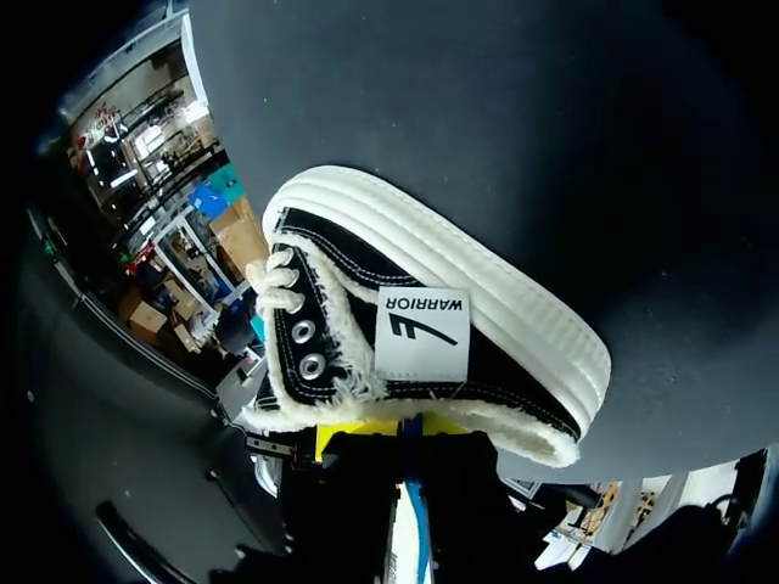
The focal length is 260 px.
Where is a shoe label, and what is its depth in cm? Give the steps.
Position in the image: (422, 323)
Opposite edges: (376, 333), (469, 335)
Size in pixels = sqrt((469 - 376)^2 + (335 - 333)^2) = 93 px
Physical size ≈ 3.4 cm
Depth = focal length * physical size / size in pixels = 260 * 3.4 / 93 = 9.5 cm
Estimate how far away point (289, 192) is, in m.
0.14
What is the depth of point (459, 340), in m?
0.09
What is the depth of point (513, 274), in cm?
10.1
